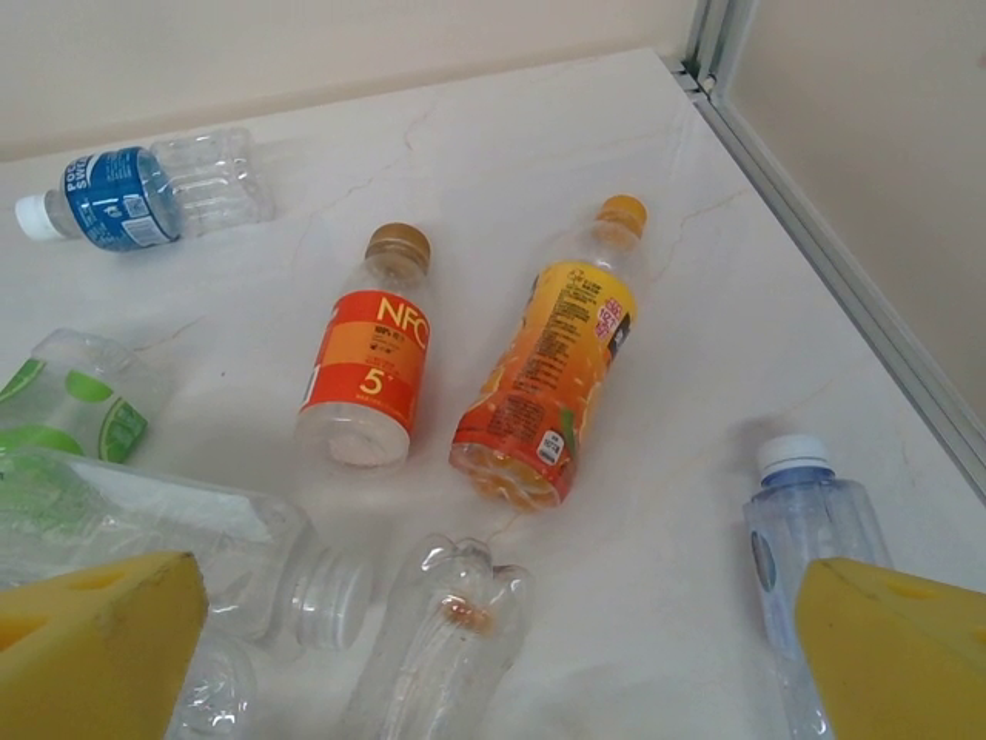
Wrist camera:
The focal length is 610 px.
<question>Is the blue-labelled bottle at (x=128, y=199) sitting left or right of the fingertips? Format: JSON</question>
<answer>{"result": "left"}</answer>
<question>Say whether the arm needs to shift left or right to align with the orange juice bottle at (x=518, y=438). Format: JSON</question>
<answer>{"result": "right"}</answer>
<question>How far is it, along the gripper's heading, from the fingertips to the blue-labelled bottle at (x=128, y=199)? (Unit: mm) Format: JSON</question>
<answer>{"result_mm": 327}</answer>
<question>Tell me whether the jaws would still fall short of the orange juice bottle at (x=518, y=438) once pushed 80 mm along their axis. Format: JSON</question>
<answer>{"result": true}</answer>
